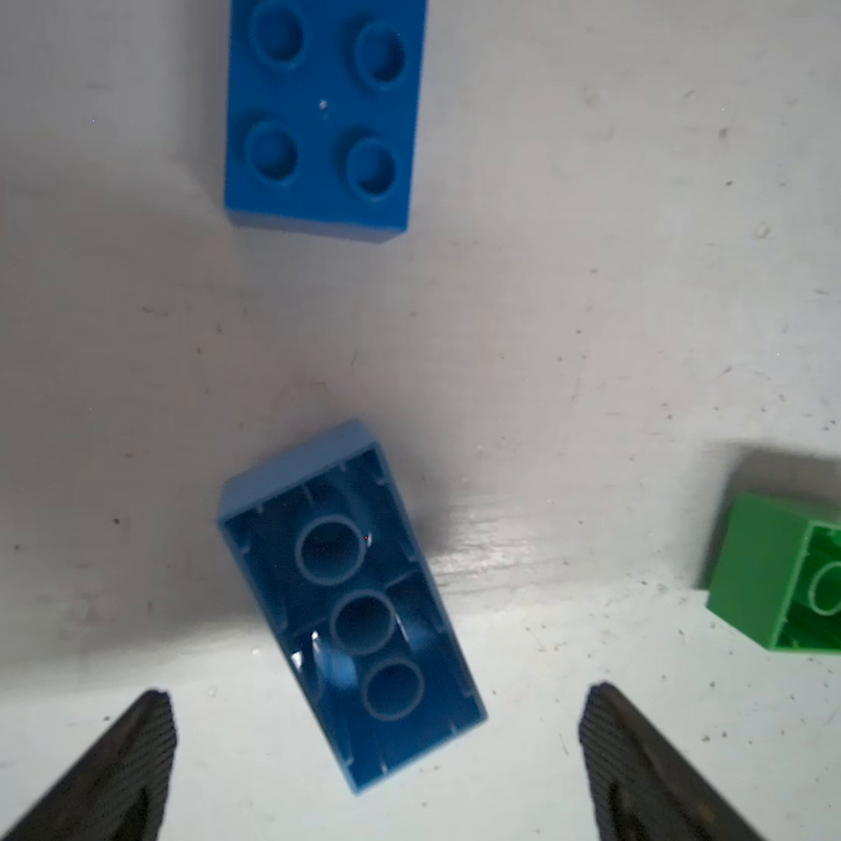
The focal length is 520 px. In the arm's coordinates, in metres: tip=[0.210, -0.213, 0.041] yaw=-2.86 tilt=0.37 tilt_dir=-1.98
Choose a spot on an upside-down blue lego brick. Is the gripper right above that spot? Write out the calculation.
Upside-down blue lego brick: pixel (349, 603)
Spot straight below the gripper: (359, 670)
Gap right in the picture ≈ -0.002 m
Gap up in the picture ≈ 0.012 m
Picture right, in the arm's axes = (cos(yaw), sin(yaw)) = (cos(-2.86), sin(-2.86)) = (-0.961, -0.278)
Picture up, in the arm's axes = (-sin(yaw), cos(yaw)) = (0.278, -0.961)
Move = gap right · picture right + gap up · picture up = -0.002 · (-0.961, -0.278) + 0.012 · (0.278, -0.961) = (0.005, -0.011) m
New position = tip + move = (0.210, -0.213) + (0.005, -0.011) = (0.215, -0.224) m
Length of the move = √(0.005² + (-0.011)²) = 0.012 m
Lined up (within 0.02 m)? 0.012 < 0.02, so yes
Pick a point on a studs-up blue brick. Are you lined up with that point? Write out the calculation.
Studs-up blue brick: pixel (321, 103)
Spot straight below the gripper: (359, 670)
Gap right in the picture ≈ -0.006 m
Gap up in the picture ≈ 0.099 m
Picture right, in the arm's axes = (cos(yaw), sin(yaw)) = (cos(-2.86), sin(-2.86)) = (-0.961, -0.278)
Picture up, in the arm's axes = (-sin(yaw), cos(yaw)) = (0.278, -0.961)
Move = gap right · picture right + gap up · picture up = -0.006 · (-0.961, -0.278) + 0.099 · (0.278, -0.961) = (0.033, -0.093) m
New position = tip + move = (0.210, -0.213) + (0.033, -0.093) = (0.243, -0.306) m
Length of the move = √(0.033² + (-0.093)²) = 0.099 m
Lined up (within 0.02 m)? 0.099 ≥ 0.02, so no
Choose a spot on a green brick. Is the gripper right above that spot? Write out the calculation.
Green brick: pixel (816, 580)
Spot straight below the gripper: (359, 670)
Gap right in the picture ≈ 0.111 m
Gap up in the picture ≈ 0.007 m
Picture right, in the arm's axes = (cos(yaw), sin(yaw)) = (cos(-2.86), sin(-2.86)) = (-0.961, -0.278)
Picture up, in the arm's axes = (-sin(yaw), cos(yaw)) = (0.278, -0.961)
Move = gap right · picture right + gap up · picture up = 0.111 · (-0.961, -0.278) + 0.007 · (0.278, -0.961) = (-0.105, -0.038) m
New position = tip + move = (0.210, -0.213) + (-0.105, -0.038) = (0.105, -0.251) m
Length of the move = √((-0.105)² + (-0.038)²) = 0.112 m
Lined up (within 0.02 m)? 0.112 ≥ 0.02, so no
